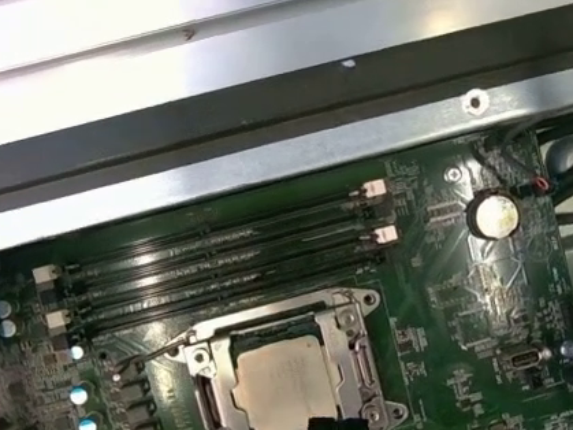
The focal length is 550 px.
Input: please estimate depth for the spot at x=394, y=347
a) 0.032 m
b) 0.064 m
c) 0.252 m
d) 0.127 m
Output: c)
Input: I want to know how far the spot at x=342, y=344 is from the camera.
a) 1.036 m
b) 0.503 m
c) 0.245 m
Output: c)
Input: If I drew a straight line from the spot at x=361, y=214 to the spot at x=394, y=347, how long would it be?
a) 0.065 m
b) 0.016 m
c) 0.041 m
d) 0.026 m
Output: a)
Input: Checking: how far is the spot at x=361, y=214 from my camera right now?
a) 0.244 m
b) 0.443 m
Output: a)
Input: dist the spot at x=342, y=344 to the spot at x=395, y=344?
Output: 0.027 m
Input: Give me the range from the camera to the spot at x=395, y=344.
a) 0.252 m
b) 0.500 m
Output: a)
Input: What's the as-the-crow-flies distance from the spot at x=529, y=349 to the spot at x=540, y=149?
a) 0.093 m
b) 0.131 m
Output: a)
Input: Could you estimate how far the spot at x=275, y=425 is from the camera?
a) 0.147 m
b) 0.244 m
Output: b)
